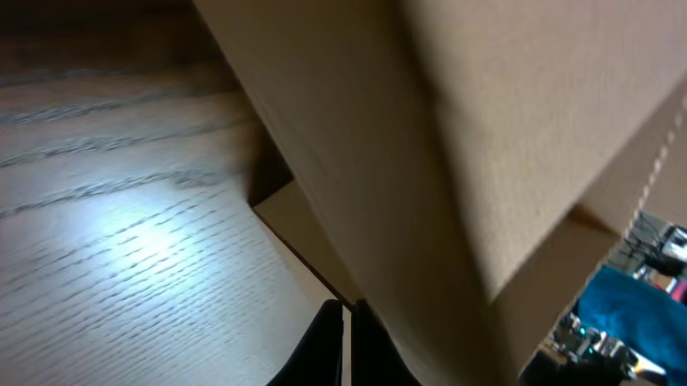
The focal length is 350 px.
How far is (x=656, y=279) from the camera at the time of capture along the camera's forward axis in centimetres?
193.2

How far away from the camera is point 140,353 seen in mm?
150

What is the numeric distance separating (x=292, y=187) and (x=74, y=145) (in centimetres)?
8.1

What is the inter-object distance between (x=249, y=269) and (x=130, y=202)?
2.60 inches

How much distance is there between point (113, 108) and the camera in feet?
0.35

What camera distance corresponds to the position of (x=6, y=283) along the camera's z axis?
0.11m

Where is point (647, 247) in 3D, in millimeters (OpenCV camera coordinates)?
(1726, 309, 1973)

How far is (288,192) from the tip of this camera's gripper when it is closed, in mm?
76

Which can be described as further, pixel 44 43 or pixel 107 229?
pixel 107 229

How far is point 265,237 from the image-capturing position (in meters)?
0.17

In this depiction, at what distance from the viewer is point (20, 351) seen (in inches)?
4.72

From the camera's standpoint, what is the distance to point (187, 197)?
0.14 meters

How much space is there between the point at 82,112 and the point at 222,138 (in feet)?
0.15

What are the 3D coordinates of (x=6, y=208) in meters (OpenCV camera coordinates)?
(-0.100, 0.005, 0.102)

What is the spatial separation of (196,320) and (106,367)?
0.123 feet

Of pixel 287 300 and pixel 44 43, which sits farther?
pixel 287 300

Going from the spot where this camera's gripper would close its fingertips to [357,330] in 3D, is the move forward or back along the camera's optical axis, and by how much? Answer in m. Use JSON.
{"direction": "back", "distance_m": 0.021}

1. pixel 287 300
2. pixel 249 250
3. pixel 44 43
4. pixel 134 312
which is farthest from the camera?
pixel 287 300

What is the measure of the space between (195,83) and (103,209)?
5.4cm

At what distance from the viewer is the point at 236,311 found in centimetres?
17.6

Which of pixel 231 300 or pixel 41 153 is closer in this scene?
pixel 41 153

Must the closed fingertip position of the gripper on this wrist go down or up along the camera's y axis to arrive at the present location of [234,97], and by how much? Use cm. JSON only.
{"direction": "up", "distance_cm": 7.0}

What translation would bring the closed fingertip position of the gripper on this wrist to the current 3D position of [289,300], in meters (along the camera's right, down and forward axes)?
(-0.031, 0.028, 0.104)

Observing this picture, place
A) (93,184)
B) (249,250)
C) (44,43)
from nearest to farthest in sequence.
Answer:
(44,43) → (93,184) → (249,250)

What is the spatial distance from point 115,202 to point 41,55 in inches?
1.90

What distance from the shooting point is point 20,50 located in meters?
0.09

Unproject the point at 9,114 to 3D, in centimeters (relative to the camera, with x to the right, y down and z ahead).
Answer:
(-9.1, -2.1, 9.4)
